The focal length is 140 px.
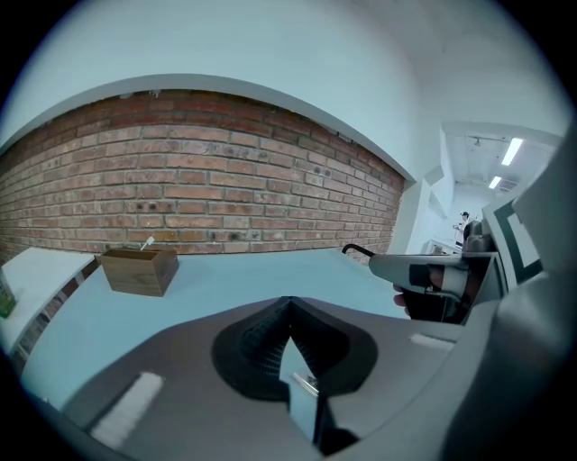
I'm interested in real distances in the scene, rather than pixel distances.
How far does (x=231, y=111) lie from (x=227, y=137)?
4.51 inches

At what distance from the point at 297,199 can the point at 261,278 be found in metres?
0.401

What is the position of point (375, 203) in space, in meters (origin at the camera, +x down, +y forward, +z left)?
(-0.204, 0.940, -0.680)

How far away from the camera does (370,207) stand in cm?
92.5

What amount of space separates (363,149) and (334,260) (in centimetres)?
73.9

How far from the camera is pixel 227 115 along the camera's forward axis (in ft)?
1.361

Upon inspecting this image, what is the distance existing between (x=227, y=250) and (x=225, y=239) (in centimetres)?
5.2

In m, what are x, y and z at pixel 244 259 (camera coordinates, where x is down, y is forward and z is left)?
(0.128, 0.563, 0.186)

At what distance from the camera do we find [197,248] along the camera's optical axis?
1.694 feet

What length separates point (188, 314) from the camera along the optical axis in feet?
0.842

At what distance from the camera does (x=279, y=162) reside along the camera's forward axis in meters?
0.564

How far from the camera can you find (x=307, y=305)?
86 millimetres

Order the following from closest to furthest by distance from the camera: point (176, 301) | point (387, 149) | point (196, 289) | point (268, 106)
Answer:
1. point (176, 301)
2. point (196, 289)
3. point (268, 106)
4. point (387, 149)

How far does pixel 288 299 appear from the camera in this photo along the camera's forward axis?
9.7 centimetres

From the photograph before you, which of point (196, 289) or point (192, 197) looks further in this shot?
point (192, 197)

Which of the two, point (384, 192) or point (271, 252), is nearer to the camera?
point (271, 252)

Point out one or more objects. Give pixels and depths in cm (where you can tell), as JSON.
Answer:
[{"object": "brick wall", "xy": [225, 179], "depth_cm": 49.4}, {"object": "white stick", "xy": [147, 243]}]

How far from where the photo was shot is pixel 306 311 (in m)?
0.080
